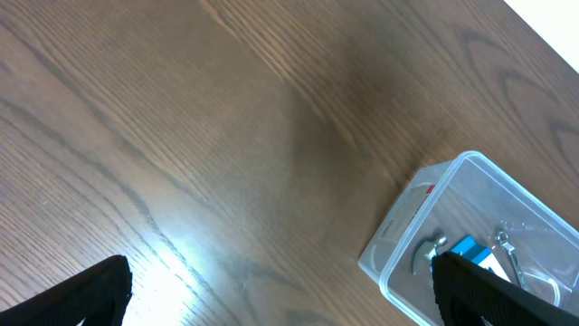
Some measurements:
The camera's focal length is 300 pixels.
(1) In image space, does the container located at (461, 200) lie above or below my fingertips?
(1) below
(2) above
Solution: 2
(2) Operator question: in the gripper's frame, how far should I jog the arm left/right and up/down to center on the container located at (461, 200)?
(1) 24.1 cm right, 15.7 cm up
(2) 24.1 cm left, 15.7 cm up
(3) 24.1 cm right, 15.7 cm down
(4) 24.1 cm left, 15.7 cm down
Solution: 3
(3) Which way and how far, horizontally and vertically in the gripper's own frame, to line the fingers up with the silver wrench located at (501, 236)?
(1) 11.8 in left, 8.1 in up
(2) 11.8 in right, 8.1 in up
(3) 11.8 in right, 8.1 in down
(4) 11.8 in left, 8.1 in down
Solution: 3
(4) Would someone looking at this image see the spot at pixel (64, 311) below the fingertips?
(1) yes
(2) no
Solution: 1
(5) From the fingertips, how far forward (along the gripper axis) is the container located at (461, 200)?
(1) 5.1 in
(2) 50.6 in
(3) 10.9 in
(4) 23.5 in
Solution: 3
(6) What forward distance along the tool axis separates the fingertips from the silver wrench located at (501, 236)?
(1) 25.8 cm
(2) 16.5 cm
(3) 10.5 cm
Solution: 1
